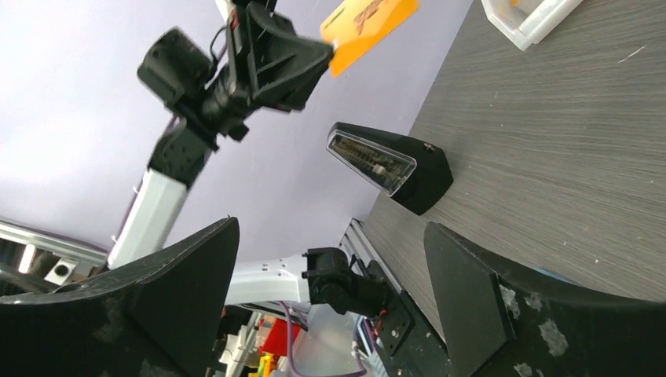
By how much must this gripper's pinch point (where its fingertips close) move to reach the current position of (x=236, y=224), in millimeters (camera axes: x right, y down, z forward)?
(-41, -1, 3)

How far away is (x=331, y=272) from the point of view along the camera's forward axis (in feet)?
1.666

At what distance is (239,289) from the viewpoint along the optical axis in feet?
1.677

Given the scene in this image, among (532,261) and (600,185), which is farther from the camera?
(532,261)

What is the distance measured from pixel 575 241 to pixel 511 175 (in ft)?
0.416

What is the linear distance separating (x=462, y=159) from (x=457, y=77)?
0.204 metres

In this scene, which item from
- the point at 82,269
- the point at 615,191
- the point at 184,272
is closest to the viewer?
the point at 184,272

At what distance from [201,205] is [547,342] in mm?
803

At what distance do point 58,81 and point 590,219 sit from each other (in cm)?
89.2

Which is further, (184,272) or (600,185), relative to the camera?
(600,185)

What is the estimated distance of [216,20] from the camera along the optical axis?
68.4cm

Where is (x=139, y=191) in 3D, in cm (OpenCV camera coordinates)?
(-24.3, 0.2, 42.0)

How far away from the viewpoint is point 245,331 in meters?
1.313

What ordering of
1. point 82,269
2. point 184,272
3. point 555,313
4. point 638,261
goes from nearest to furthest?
1. point 555,313
2. point 184,272
3. point 638,261
4. point 82,269

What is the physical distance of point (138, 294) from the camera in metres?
0.076

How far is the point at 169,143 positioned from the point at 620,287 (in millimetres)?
457

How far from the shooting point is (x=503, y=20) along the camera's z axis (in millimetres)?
460

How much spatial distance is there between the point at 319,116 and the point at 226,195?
28.1cm

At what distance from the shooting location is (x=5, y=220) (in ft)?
2.348

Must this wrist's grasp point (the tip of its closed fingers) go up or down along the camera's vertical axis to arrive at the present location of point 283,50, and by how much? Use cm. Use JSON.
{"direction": "up", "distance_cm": 14.4}

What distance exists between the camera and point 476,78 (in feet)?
1.936

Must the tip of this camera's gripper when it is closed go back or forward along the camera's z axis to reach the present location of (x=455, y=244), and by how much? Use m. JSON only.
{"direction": "back", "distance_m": 0.037}

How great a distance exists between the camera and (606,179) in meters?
0.314

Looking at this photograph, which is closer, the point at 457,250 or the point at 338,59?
the point at 457,250

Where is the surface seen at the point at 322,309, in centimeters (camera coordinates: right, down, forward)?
(-3.0, 28.9, 82.1)

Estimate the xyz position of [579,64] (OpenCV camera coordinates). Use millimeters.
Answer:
(287, -147, 394)

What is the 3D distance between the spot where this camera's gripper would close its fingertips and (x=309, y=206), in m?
0.689
